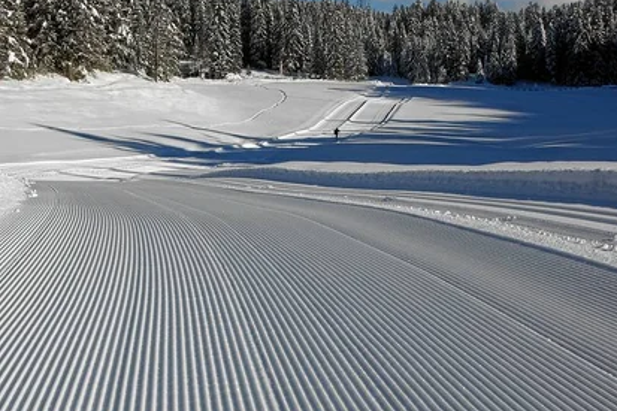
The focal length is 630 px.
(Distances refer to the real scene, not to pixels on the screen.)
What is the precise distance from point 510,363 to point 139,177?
2753cm

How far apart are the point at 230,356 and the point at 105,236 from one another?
587cm

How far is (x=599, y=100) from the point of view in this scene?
67.2 metres

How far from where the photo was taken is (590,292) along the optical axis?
7.34m

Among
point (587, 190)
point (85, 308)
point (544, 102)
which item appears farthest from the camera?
point (544, 102)

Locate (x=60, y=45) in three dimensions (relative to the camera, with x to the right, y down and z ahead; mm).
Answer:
(-22399, -14437, 55815)

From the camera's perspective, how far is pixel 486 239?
34.9 ft

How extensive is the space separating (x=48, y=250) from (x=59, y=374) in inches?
186

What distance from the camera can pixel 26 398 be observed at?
13.4ft

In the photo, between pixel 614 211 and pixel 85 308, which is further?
pixel 614 211

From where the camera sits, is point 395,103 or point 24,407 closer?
point 24,407

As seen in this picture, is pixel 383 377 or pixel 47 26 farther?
pixel 47 26

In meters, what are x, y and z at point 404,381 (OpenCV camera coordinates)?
(0.69, 1.28, 4.61)

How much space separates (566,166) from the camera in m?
20.0

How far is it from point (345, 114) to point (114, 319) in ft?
193

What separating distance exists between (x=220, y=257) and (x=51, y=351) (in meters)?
3.93

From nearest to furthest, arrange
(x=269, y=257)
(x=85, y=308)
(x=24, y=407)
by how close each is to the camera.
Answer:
(x=24, y=407) < (x=85, y=308) < (x=269, y=257)

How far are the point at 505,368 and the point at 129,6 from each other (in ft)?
243

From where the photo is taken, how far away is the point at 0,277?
7.17 meters

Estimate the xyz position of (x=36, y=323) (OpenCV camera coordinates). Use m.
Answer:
(-2.51, 1.09, 5.65)

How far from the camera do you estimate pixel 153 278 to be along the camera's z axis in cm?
749

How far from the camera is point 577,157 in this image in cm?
2839

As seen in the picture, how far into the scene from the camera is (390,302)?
6.69 meters
